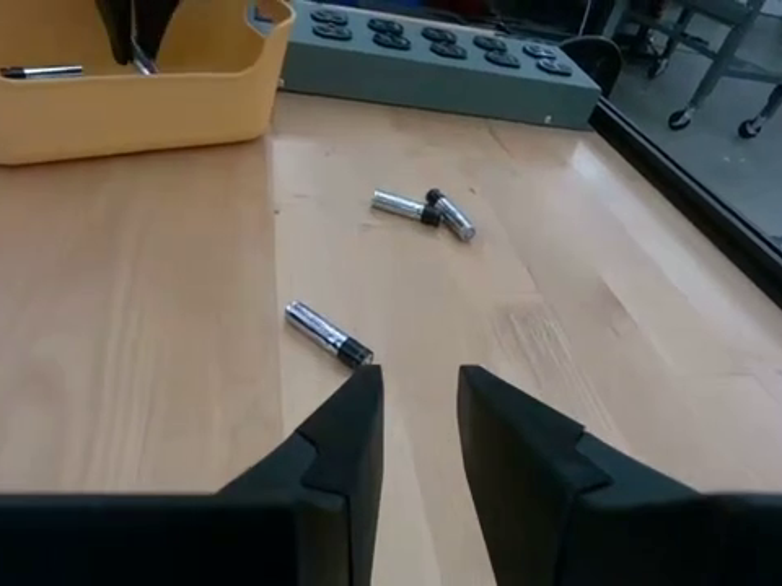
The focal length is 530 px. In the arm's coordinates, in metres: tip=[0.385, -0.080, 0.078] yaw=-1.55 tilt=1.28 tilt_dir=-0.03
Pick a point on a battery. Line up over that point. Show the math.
Battery: at (305, 318)
Spot straight below the gripper: (358, 572)
Gap right in the picture: about -0.027 m
Gap up in the picture: about 0.100 m
Picture right, in the arm's axes = (cos(yaw), sin(yaw)) = (cos(-1.55), sin(-1.55)) = (0.021, -1.000)
Picture up, in the arm's axes = (-sin(yaw), cos(yaw)) = (1.000, 0.021)
Move = gap right * picture right + gap up * picture up = -0.027 * (0.021, -1.000) + 0.100 * (1.000, 0.021) = (0.099, 0.029) m
Target = tip + move = (0.385, -0.080) + (0.099, 0.029) = (0.484, -0.051) m
Length of the move = sqrt(0.099^2 + 0.029^2) = 0.103 m
Already lined up (within 0.02 m)? 0.103 >= 0.02, so no
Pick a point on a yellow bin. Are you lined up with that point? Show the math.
Yellow bin: at (116, 111)
Spot straight below the gripper: (358, 572)
Gap right in the picture: about -0.144 m
Gap up in the picture: about 0.211 m
Picture right, in the arm's axes = (cos(yaw), sin(yaw)) = (cos(-1.55), sin(-1.55)) = (0.021, -1.000)
Picture up, in the arm's axes = (-sin(yaw), cos(yaw)) = (1.000, 0.021)
Move = gap right * picture right + gap up * picture up = -0.144 * (0.021, -1.000) + 0.211 * (1.000, 0.021) = (0.208, 0.148) m
Target = tip + move = (0.385, -0.080) + (0.208, 0.148) = (0.593, 0.068) m
Length of the move = sqrt(0.208^2 + 0.148^2) = 0.255 m
Lined up (within 0.02 m)? 0.255 >= 0.02, so no
